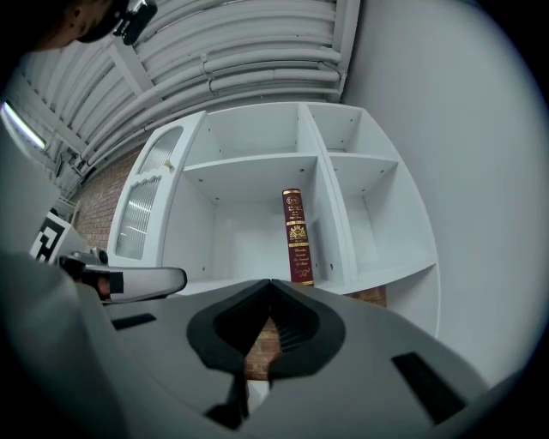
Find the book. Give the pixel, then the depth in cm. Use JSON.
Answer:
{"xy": [297, 236], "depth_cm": 26.9}

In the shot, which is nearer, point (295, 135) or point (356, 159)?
point (356, 159)

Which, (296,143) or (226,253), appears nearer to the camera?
(226,253)

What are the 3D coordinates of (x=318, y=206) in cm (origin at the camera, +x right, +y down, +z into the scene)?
(12.2, -3.3, 34.8)

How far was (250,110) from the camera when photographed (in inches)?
17.21

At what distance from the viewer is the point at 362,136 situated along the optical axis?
45.7cm

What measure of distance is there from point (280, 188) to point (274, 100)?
107.3 centimetres

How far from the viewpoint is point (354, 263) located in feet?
0.71

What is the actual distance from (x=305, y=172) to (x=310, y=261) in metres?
0.26

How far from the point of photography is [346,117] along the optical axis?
44.9cm

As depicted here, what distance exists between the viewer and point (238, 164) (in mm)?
325

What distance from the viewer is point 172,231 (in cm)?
28.0

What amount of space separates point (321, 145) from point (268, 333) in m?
0.68

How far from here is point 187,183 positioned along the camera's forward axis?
1.142ft

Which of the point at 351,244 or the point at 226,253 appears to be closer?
the point at 351,244

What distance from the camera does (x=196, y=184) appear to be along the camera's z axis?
1.270ft

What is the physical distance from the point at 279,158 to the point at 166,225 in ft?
1.07

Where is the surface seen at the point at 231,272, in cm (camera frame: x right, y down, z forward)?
(-16.0, 20.1, 44.6)
